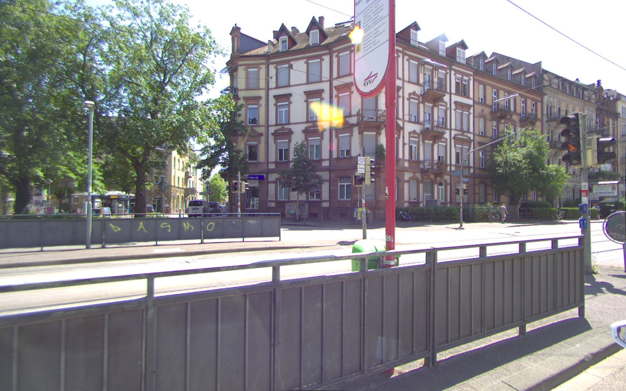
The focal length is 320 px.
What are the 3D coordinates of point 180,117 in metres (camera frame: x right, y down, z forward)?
(-6.26, -3.58, 14.85)

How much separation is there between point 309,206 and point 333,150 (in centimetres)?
549

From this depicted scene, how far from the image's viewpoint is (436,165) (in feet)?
106

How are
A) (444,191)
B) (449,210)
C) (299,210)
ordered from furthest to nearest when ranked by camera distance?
(444,191)
(299,210)
(449,210)

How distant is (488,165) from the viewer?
1349 inches

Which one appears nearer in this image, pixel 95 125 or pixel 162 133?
pixel 95 125

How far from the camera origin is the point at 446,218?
27634mm

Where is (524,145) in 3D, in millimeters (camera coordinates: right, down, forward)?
(20913, -5024, 32127)

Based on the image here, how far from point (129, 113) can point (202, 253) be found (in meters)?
11.6

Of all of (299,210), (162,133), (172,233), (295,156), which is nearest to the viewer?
(172,233)

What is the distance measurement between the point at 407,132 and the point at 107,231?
26525 millimetres

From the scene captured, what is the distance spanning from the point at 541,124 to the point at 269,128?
3685 centimetres

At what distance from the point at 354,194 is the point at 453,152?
42.5 ft

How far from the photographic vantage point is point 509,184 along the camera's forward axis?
31.4 metres

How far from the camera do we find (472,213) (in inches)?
1123

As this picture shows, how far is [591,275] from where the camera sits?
6.34m

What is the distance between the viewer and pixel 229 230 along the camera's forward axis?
1150cm

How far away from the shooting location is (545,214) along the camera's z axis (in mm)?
33494

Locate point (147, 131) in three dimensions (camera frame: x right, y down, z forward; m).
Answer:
(-7.96, -3.05, 15.23)

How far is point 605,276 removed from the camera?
631cm

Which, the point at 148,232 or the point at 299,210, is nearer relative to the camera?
the point at 148,232

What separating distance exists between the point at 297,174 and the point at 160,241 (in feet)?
52.0

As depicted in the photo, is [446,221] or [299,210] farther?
[299,210]
